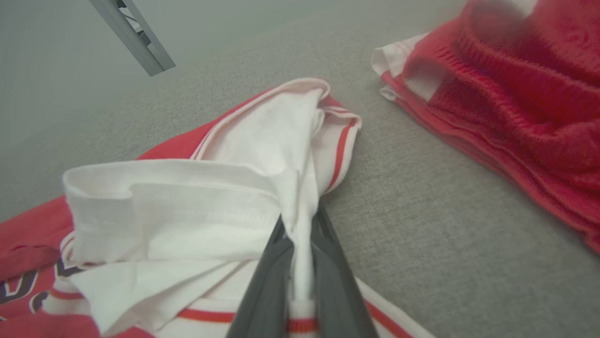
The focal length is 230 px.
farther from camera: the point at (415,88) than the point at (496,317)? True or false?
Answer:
True
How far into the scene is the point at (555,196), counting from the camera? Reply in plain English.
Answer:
The distance from the camera to the point at (555,196) is 3.4 inches.
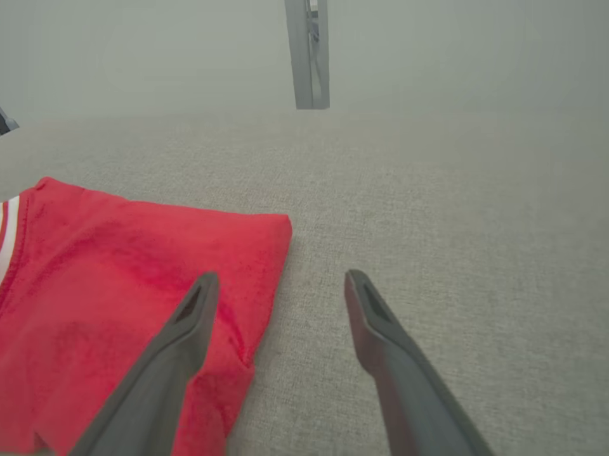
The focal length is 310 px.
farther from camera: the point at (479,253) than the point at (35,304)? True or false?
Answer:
True
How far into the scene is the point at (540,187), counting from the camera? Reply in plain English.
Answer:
The distance from the camera to the point at (540,187) is 9.3 inches.
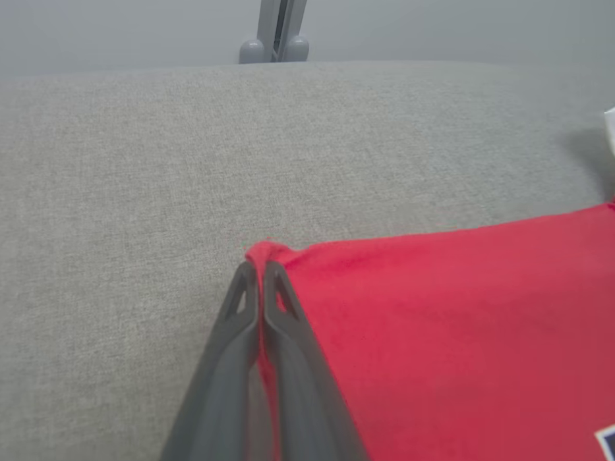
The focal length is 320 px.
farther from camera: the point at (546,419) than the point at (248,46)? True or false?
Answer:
False
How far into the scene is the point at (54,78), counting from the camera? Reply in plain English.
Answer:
The distance from the camera to the point at (54,78) is 8.0 inches.
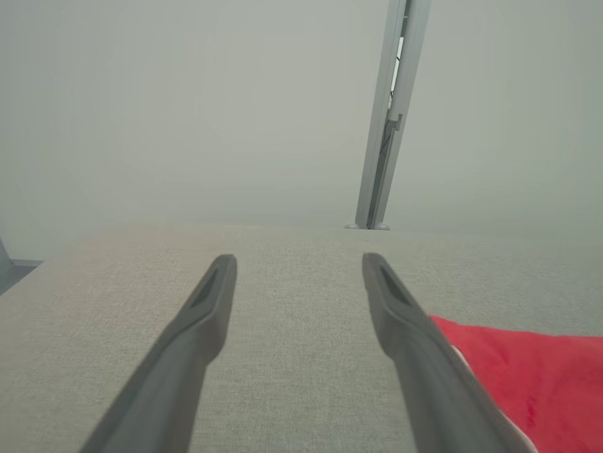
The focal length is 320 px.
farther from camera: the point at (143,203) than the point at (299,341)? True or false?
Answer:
True
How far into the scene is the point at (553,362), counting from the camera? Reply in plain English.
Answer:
The distance from the camera to the point at (553,362) is 8.6 inches.
